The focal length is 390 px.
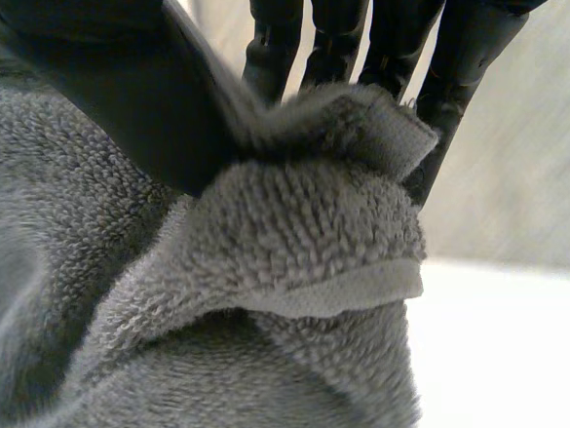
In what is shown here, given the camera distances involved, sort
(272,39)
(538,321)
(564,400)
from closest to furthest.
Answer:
(272,39) < (564,400) < (538,321)

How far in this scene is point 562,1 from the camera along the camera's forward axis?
0.45m

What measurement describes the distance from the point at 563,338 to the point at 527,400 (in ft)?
0.35

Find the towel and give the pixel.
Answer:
(314,230)

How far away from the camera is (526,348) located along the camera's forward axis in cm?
32.7

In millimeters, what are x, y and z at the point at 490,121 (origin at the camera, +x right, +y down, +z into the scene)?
(283, -128, 525)

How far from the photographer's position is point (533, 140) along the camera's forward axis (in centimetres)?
49.8

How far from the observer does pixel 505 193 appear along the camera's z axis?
1.741 ft

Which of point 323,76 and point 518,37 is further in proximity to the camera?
point 518,37

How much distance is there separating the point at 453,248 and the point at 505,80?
0.25 metres

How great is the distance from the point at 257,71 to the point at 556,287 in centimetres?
47.2

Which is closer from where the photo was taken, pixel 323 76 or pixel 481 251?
pixel 323 76

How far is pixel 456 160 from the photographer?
0.56 meters

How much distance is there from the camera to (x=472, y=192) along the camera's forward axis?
55.7 cm

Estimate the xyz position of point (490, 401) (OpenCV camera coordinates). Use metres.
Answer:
(0.143, 0.130, 0.268)

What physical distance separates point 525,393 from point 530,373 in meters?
0.03

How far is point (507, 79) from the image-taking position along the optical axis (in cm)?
50.2

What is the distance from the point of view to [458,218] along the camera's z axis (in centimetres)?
57.7
